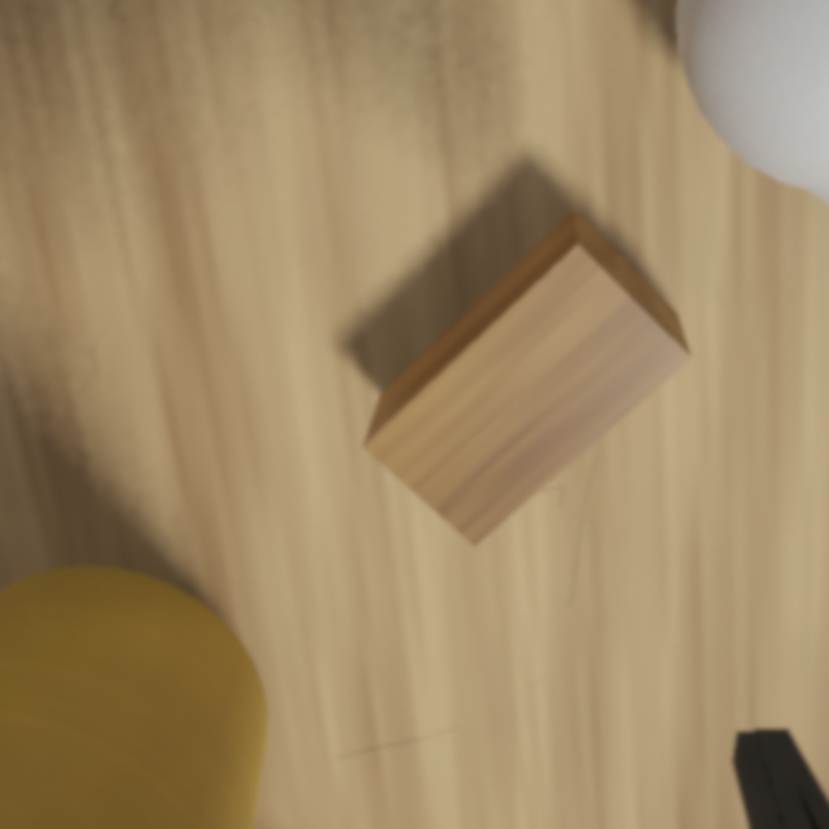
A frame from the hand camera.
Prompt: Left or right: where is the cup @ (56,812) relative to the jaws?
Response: Left.

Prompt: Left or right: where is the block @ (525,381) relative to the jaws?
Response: Right.

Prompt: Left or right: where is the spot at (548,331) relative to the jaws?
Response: Right.

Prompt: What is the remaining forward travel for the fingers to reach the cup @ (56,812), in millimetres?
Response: Around 24 millimetres.

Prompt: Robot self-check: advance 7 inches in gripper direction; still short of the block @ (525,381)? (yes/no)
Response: No.

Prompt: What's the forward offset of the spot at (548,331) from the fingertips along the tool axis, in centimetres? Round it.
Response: Around 7 centimetres.

